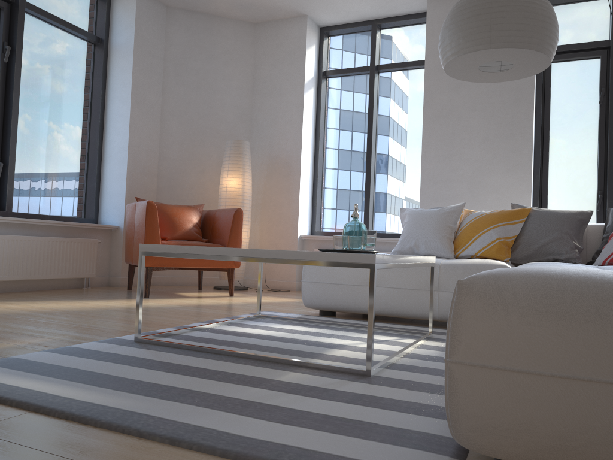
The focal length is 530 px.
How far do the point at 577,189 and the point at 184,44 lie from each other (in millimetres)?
4293

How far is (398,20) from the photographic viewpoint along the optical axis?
5.70 meters

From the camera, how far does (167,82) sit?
5.71m

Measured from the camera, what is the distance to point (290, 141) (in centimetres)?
580

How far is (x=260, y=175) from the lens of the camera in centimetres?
593

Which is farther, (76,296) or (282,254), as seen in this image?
(76,296)

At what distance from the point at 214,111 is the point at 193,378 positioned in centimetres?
455

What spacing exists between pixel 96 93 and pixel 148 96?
52 cm

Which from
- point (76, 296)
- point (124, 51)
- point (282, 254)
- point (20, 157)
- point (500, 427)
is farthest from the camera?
point (124, 51)

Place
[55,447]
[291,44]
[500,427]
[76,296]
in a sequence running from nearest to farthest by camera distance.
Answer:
[500,427] → [55,447] → [76,296] → [291,44]

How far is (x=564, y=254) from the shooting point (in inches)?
139

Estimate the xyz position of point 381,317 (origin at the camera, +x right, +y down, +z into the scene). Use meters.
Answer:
(0.52, 0.61, 3.73)

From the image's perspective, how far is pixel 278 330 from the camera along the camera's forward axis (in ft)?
9.33

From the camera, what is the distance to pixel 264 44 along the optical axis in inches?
236

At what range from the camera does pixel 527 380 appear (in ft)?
3.39

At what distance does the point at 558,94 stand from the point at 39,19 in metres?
4.91

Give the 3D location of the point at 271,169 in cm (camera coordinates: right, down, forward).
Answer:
(-39, -67, 587)

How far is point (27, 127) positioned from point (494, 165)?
4.25 metres

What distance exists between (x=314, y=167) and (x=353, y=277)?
277 centimetres

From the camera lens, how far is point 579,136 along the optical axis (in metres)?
5.03

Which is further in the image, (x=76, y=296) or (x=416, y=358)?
(x=76, y=296)

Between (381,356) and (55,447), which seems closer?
(55,447)

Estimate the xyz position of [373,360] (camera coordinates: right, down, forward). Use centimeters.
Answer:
(28, 53, 217)
